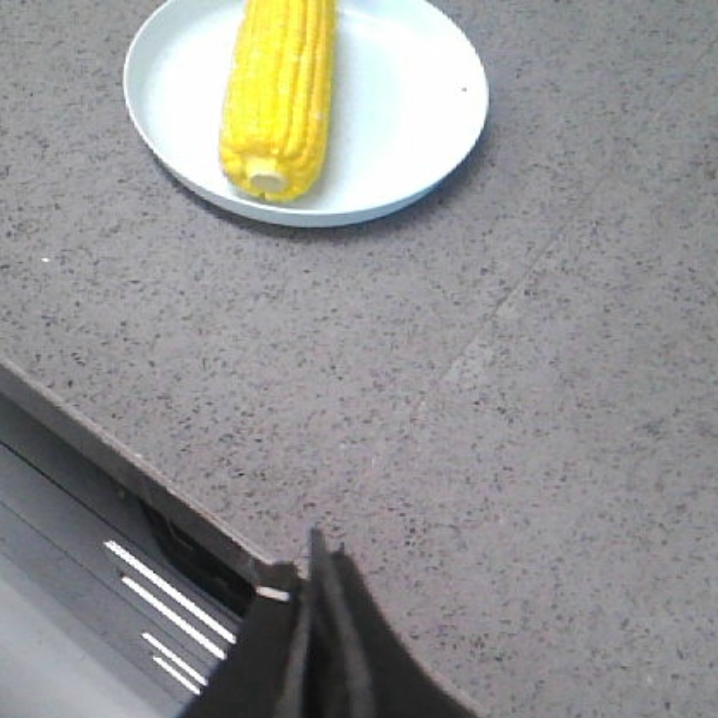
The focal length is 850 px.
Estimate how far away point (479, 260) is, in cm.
40.0
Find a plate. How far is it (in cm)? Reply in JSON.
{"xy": [412, 95], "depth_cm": 45.1}
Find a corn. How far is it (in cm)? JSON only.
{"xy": [274, 129], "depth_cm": 37.4}
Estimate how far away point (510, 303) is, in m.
0.39
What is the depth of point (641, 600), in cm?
32.1
